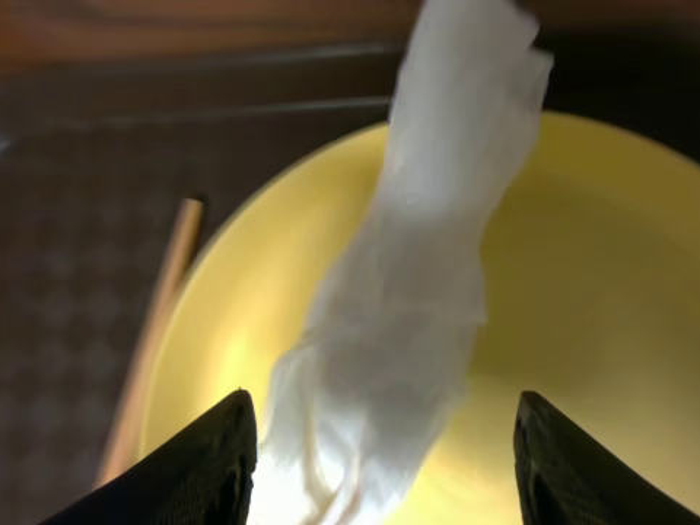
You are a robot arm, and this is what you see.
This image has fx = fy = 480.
Prompt: Which way to the plate at (667, 312) from the tool tip, left or right?
Response: Right.

Prompt: Looking down the gripper's axis, how far ahead of the tips is the plate at (667, 312)?
Response: Approx. 1.6 inches.

